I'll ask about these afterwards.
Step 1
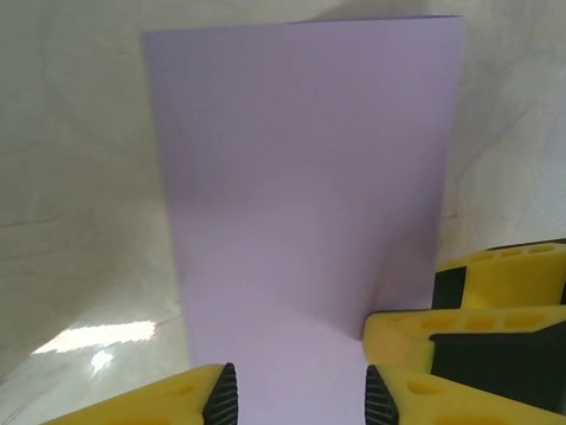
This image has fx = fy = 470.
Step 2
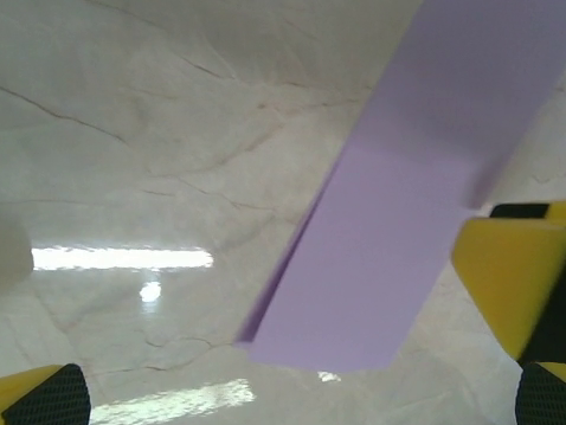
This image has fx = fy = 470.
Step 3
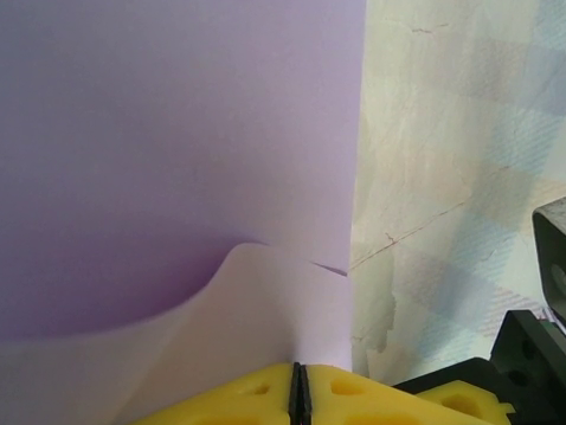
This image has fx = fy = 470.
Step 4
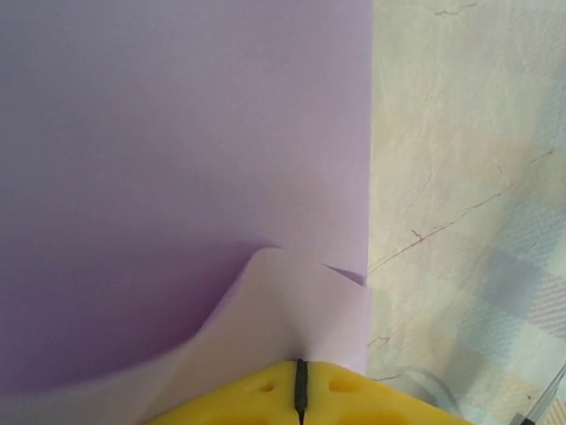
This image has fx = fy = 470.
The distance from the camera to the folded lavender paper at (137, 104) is 51 millimeters.
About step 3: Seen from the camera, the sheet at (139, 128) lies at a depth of 53 millimeters.
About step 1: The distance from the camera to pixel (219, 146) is 110 millimeters.
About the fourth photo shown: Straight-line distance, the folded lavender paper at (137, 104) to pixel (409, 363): 126 millimeters.
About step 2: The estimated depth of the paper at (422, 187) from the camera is 187 millimeters.
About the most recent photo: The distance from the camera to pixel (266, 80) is 62 millimeters.
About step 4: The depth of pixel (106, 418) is 63 millimeters.
